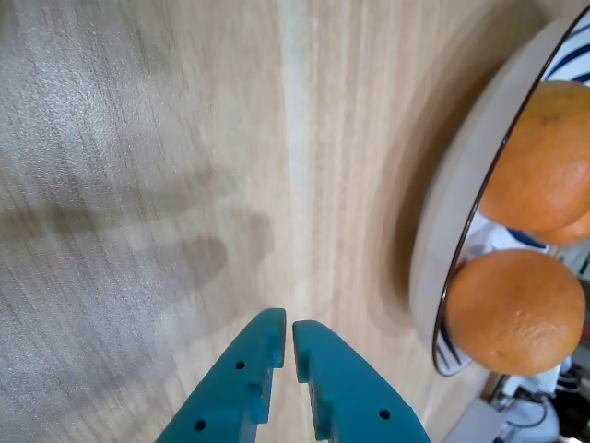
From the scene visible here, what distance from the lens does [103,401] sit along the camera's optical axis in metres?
0.119

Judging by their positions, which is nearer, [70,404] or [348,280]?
[70,404]

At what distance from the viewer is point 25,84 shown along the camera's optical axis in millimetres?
75

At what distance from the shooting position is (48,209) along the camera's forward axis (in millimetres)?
87

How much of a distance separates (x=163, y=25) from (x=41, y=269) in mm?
75

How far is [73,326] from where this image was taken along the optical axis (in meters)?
0.103

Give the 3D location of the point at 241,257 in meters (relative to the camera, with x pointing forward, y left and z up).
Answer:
(0.129, 0.011, -0.006)

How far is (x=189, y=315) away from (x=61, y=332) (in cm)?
4.2

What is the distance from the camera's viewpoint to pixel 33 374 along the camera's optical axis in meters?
0.101

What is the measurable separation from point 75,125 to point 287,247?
0.291ft

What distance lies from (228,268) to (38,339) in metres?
0.065

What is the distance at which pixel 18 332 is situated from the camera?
0.094 meters

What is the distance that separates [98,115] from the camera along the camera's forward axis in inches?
3.35

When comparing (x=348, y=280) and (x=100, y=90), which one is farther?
(x=348, y=280)

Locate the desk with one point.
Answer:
(167,185)

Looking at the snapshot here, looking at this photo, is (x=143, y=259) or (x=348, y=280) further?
(x=348, y=280)

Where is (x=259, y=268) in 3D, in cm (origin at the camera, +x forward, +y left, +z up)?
(13.7, 0.4, -1.1)

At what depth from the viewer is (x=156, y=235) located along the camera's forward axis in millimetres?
106
